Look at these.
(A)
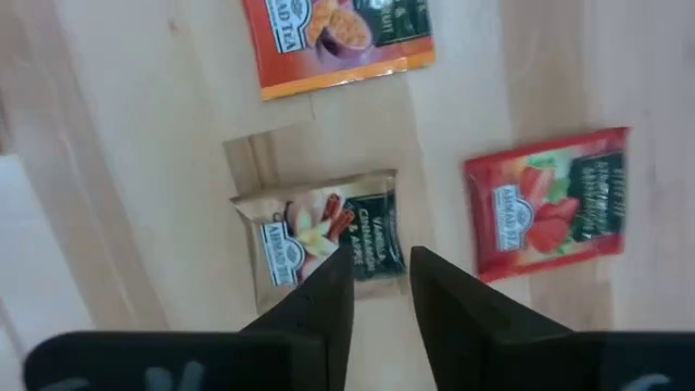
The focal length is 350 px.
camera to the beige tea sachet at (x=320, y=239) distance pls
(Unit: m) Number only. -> 0.171
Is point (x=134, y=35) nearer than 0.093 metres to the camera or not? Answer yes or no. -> no
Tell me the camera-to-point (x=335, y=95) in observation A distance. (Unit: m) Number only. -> 0.157
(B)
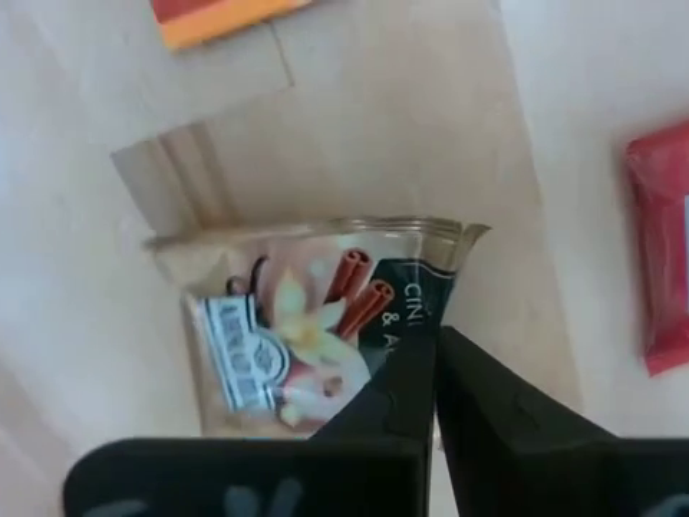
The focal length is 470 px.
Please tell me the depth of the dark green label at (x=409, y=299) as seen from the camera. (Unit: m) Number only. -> 0.105
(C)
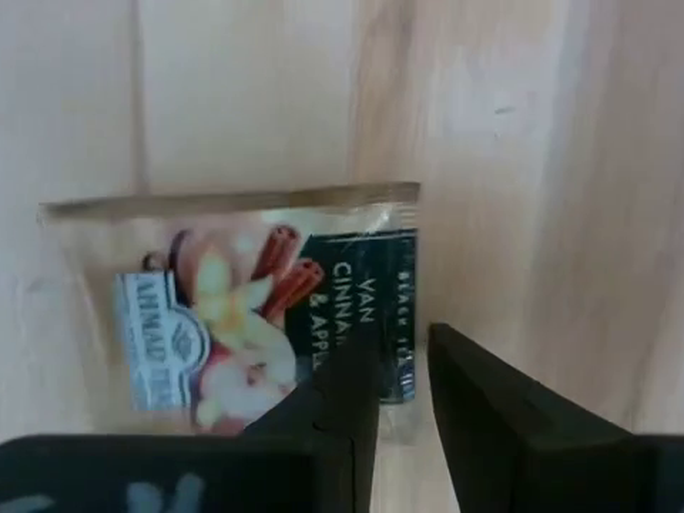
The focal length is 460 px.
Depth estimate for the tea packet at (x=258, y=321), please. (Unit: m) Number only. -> 0.105
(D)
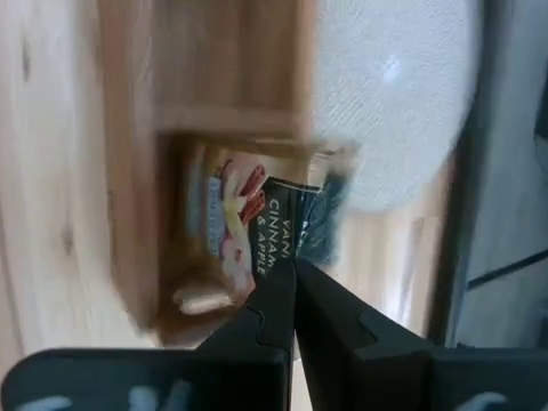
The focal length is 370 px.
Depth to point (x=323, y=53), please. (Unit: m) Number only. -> 0.215
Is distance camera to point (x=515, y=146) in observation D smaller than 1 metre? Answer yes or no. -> no
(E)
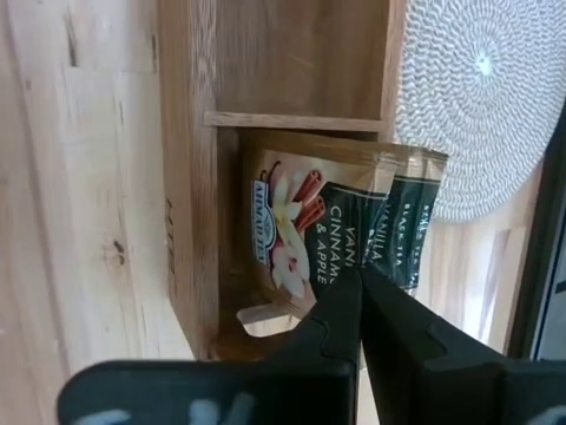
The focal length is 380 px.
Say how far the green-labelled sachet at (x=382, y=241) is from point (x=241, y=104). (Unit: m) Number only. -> 0.082
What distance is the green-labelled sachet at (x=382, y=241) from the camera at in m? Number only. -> 0.131
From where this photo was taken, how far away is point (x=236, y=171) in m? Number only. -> 0.170
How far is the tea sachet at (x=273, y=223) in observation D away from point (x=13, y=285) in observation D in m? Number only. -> 0.118
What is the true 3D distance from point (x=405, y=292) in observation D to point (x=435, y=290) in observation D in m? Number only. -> 0.045
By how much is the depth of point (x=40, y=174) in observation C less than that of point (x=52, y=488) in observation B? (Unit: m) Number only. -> 0.051
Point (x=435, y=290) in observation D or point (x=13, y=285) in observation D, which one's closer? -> point (x=13, y=285) in observation D
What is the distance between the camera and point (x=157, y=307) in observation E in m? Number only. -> 0.175
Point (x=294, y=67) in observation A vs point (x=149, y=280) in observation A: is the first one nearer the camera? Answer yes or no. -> yes
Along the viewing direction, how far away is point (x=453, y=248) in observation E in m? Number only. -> 0.257
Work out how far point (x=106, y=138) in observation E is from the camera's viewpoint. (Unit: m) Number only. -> 0.151
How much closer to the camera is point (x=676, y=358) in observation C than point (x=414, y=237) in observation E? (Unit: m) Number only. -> 0.026
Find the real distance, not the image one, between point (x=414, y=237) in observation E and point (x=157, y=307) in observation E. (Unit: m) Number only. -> 0.115
